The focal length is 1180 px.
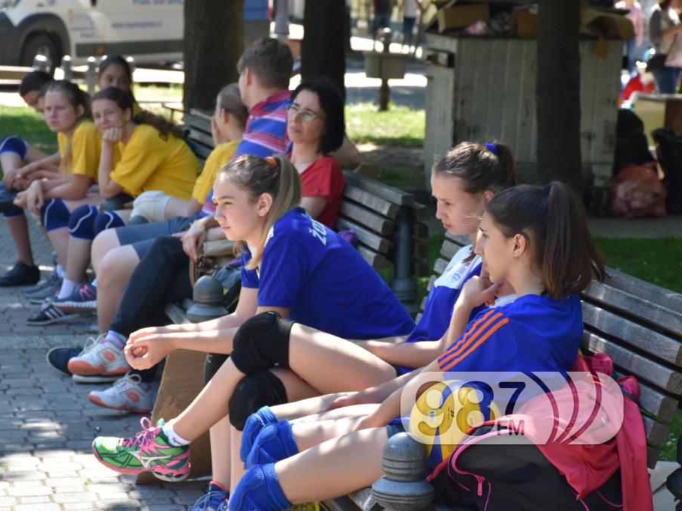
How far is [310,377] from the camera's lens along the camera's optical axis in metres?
3.82

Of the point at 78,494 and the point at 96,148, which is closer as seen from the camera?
the point at 78,494

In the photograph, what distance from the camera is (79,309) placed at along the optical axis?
7071mm

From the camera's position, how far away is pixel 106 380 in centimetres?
598

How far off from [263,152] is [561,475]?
335 centimetres

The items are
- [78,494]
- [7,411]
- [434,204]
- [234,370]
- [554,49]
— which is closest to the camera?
[234,370]

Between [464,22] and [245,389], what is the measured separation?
7.81 m

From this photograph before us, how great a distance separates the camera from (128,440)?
4.22m

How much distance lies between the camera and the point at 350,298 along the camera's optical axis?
4344mm

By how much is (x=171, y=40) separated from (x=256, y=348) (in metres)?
19.0

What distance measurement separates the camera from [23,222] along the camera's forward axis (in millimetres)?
8214

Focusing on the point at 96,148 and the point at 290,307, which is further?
the point at 96,148

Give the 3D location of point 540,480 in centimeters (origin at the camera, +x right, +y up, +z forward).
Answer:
(50, -57, 298)

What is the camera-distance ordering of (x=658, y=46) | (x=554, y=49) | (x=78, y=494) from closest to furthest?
(x=78, y=494)
(x=554, y=49)
(x=658, y=46)

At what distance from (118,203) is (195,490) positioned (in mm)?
3087

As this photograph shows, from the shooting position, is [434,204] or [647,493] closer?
[647,493]

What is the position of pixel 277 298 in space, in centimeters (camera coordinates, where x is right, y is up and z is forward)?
(-22, -15, 415)

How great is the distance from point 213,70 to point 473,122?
2.47 metres

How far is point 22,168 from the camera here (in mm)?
8198

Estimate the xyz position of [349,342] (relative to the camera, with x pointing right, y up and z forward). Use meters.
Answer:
(0.03, -0.29, 3.97)

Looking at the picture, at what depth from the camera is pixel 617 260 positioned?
28.3ft

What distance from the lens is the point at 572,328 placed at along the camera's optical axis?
3.24m

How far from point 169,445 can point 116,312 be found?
2.07m
